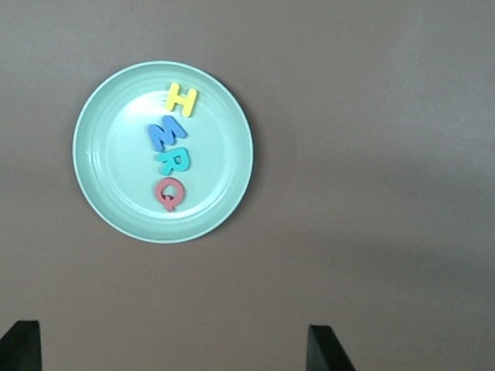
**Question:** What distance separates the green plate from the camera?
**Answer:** 518 mm.

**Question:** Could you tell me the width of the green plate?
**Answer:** 199 mm.

